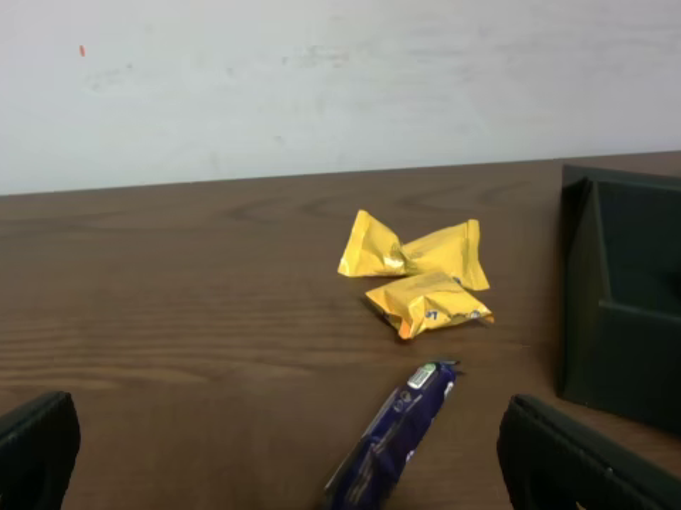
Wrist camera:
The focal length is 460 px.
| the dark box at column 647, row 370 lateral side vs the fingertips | right |
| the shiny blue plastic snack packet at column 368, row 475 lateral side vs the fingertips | right |
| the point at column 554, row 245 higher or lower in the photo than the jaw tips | higher |
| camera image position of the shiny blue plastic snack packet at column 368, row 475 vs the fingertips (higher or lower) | lower |
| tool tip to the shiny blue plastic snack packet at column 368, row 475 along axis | 3.1 in |
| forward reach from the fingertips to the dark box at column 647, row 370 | 4.8 in |
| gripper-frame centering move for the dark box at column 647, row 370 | right 7.7 in, then down 3.6 in |
